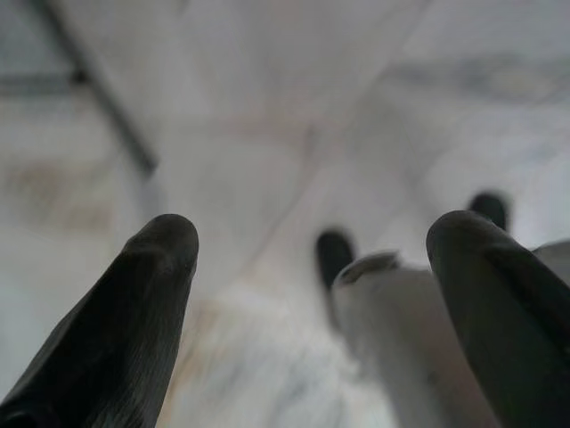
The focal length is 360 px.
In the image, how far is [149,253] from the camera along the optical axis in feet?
0.249

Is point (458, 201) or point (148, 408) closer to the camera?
point (148, 408)

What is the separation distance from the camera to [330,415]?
2.053 feet

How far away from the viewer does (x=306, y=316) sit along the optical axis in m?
0.613

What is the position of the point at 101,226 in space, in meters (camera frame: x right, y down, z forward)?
(-0.328, 0.022, 0.636)

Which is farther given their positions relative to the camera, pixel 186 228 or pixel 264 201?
pixel 264 201

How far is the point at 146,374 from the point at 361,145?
57.0 cm

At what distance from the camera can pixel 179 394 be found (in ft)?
2.051

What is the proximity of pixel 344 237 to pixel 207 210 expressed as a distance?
0.759 feet

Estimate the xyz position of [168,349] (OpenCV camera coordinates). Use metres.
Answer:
(-0.026, 0.030, 0.079)

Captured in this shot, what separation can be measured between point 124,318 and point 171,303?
19 millimetres

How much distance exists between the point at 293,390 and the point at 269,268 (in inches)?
8.49

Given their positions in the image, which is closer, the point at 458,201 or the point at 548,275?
the point at 548,275

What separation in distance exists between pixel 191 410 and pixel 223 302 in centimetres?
20.2

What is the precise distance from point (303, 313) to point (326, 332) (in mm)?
51

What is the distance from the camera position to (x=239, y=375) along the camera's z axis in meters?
0.622

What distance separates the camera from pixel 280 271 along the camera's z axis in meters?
0.610

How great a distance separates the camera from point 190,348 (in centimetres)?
61.9

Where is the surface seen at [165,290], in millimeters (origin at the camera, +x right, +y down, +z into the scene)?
(-25, 16, 75)

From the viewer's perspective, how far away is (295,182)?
600 millimetres

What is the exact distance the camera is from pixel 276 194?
23.67 inches

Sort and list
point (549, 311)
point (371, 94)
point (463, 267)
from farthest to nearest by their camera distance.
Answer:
point (371, 94) → point (463, 267) → point (549, 311)

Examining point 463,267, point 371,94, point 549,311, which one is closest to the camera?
point 549,311
